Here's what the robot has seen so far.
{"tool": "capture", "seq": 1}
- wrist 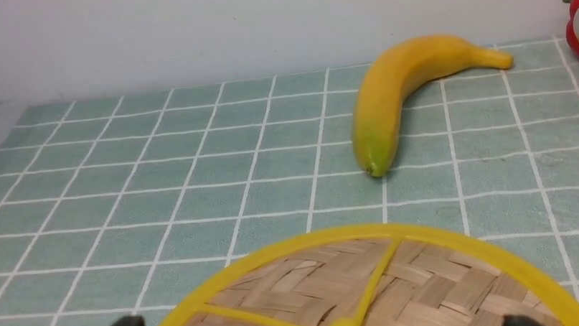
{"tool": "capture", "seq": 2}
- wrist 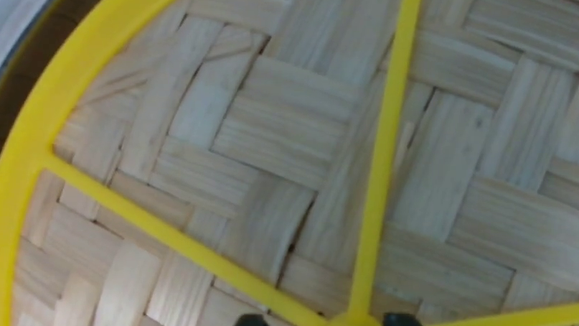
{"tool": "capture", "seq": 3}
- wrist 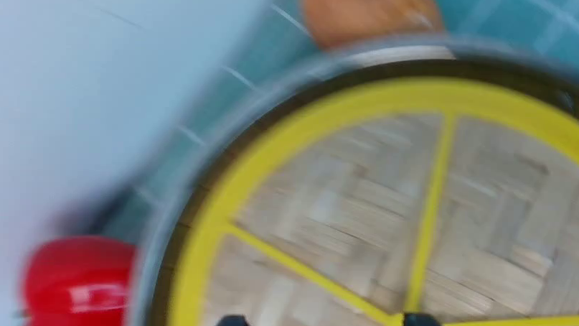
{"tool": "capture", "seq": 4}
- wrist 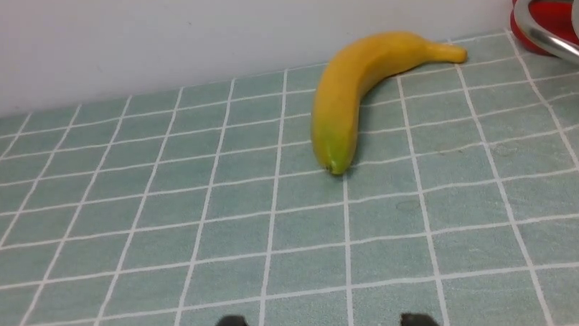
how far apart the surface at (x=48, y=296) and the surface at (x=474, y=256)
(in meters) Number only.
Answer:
0.236
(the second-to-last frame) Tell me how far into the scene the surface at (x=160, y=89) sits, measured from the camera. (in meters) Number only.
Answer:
0.373
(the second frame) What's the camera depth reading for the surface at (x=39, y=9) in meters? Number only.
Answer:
0.145
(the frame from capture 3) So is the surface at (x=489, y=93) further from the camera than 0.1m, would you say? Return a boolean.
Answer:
true
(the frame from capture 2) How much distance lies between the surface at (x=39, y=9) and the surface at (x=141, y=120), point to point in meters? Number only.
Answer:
0.035
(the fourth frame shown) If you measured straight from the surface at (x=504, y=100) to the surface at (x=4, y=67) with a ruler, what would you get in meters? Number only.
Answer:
0.396
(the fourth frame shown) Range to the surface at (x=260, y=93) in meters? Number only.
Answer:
0.513
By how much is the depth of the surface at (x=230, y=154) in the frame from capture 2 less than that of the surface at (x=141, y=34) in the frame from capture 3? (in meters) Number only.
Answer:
0.212
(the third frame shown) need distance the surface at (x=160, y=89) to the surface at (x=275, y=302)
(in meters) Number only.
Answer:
0.156
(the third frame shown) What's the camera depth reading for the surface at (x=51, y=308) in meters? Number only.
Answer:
0.309
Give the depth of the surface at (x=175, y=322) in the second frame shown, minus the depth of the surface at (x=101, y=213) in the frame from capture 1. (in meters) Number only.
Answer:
-0.304
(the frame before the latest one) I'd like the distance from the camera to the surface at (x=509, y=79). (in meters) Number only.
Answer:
0.268
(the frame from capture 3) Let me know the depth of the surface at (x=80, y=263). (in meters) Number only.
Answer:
0.311
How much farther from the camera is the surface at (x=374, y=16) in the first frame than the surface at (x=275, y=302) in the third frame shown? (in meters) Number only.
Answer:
0.239
